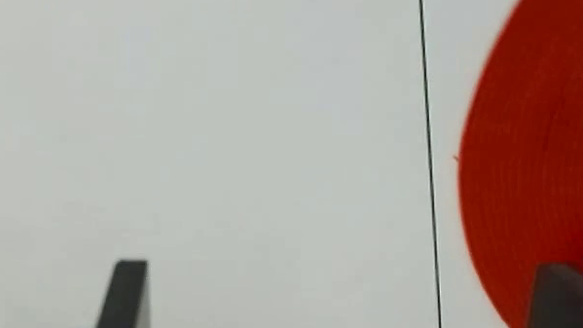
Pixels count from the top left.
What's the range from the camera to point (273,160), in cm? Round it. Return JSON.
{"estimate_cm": 44}
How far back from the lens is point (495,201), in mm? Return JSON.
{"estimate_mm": 439}
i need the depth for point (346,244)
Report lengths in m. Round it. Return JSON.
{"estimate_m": 0.45}
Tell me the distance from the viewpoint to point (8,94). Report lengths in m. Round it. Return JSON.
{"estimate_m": 0.43}
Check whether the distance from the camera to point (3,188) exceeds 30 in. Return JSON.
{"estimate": false}
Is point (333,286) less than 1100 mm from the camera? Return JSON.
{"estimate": true}
